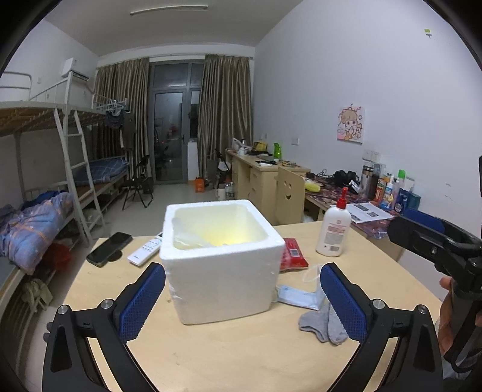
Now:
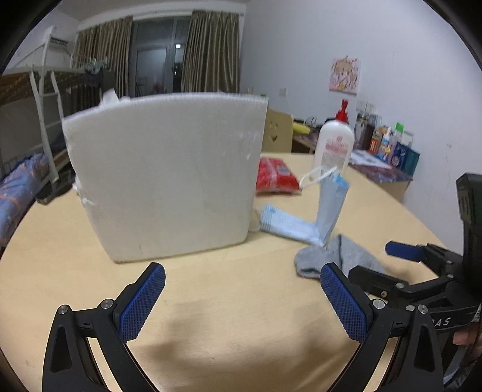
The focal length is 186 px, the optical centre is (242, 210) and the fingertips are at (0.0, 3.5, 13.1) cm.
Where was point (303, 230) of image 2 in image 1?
[306, 300]
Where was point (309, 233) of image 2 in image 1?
[310, 301]
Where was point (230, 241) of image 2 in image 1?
[260, 310]
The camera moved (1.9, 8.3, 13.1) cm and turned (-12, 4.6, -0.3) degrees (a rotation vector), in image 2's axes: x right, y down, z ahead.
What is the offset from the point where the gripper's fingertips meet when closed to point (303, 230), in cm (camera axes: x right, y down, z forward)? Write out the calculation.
Match in image 1: (306, 300)
Lens distortion: too large to triangulate
Estimated depth ≈ 23.5 cm
Right of the camera ≈ 8.1 cm
Down from the camera ≈ 2.7 cm
From the fingertips = (right, down, depth) − fingertips = (8.1, 2.7, 23.5) − (0.0, 3.5, 13.1) = (8.1, -0.8, 10.4) cm
Between the fingers? no
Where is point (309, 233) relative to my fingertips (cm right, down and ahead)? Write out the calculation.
Match in image 1: (310, 301)
Lens distortion: too large to triangulate
Estimated depth ≈ 23.3 cm
Right of the camera ≈ 8.9 cm
Down from the camera ≈ 3.1 cm
From the fingertips = (right, down, depth) − fingertips = (8.9, 3.1, 23.3) − (0.0, 3.5, 13.1) = (8.9, -0.4, 10.2) cm
Between the fingers? no
